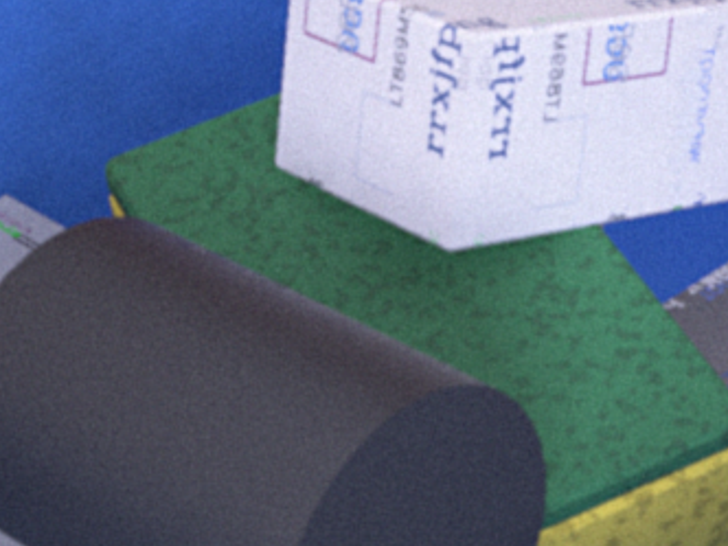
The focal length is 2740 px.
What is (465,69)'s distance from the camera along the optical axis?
40.9 centimetres

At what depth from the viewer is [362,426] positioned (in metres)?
0.344

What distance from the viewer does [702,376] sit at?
415 millimetres

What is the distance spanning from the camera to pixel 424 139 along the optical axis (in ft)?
1.375

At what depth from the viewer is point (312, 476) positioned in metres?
0.342
